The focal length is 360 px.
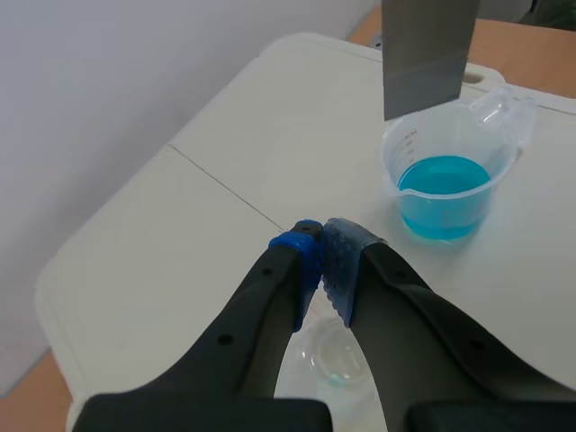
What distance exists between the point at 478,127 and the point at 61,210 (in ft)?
2.075

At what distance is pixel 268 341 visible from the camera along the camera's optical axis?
7.9cm

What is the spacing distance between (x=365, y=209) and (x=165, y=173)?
0.293 metres

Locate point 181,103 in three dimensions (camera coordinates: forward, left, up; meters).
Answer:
(0.664, 0.206, 0.224)

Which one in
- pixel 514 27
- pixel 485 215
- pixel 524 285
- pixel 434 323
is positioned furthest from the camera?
pixel 514 27

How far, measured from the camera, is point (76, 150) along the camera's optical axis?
57.5 cm

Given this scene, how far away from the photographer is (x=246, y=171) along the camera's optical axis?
0.443 m

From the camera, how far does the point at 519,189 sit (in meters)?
0.312

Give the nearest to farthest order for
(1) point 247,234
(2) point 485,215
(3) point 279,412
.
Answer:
(3) point 279,412 → (2) point 485,215 → (1) point 247,234

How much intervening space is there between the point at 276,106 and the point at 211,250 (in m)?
0.221

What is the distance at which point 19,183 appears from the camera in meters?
0.539

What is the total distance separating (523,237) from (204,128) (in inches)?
16.46

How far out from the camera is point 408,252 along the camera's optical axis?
319 millimetres

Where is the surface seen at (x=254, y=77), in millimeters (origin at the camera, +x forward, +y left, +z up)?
(535, 56, 221)

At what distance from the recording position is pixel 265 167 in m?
0.434

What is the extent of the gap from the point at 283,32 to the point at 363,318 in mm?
777

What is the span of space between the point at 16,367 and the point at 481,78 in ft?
2.988

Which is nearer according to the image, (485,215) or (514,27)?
(485,215)

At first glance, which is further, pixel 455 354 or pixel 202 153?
pixel 202 153

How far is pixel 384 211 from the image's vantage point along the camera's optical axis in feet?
1.144

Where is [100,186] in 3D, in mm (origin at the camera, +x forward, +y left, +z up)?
(630, 342, 65)

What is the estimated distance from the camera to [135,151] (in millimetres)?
645

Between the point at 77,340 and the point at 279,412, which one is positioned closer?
the point at 279,412
